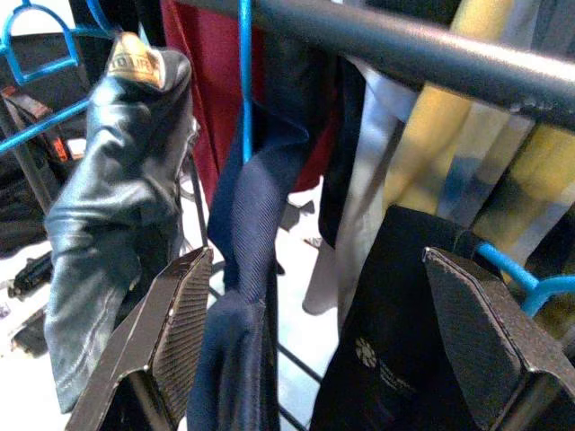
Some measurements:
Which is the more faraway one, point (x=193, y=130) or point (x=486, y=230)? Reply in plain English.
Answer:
Seen from the camera, of point (x=193, y=130) and point (x=486, y=230) the further one is point (x=193, y=130).
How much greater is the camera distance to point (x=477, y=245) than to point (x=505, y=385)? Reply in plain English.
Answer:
Measured from the camera, point (x=477, y=245) sits behind point (x=505, y=385) by 12.3 cm.
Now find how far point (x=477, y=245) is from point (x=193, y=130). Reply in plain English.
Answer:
Measured point to point, point (x=193, y=130) and point (x=477, y=245) are 22.5 cm apart.
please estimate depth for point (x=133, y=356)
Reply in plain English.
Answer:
The distance from the camera to point (x=133, y=356) comes out to 7.0 cm.
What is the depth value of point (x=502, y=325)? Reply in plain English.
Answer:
In camera coordinates, point (x=502, y=325) has a depth of 7.5 cm.
